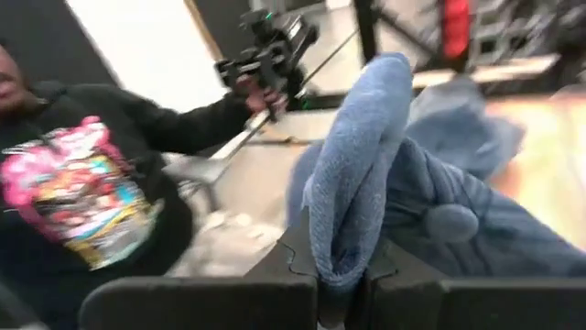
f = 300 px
Operator: How far are the black printed shirt located at [83, 202] and pixel [355, 212] from each other?
A) 60.1 cm B) 41.7 cm
Robot: A
Operator: How much more distant than pixel [144, 298] is pixel [349, 307]?
A) 4.0 cm B) 8.4 cm
Robot: A
Operator: How far off is the black printed shirt located at [83, 202] from whoever took this picture?
A) 104.1 cm B) 26.8 cm C) 13.6 cm D) 52.8 cm
Robot: D
Operator: What's the depth to pixel [176, 206]?
A) 69.0 cm B) 139.3 cm C) 281.1 cm D) 567.2 cm
Robot: A
Operator: Which is further into the scene, pixel [541, 129] or pixel [163, 144]?
A) pixel [163, 144] B) pixel [541, 129]
Robot: A
Operator: Determine whether pixel [355, 212] is positioned at a distance of less than 5 cm from the camera.
A) No B) Yes
Robot: A
Operator: How far does pixel [62, 230] lie from the point of view of this shot?
A) 50.9 cm B) 94.2 cm
Robot: A
Operator: Distance, pixel [144, 298] to pixel [176, 206]?
A) 71.0 cm B) 139.7 cm C) 275.0 cm
Robot: A
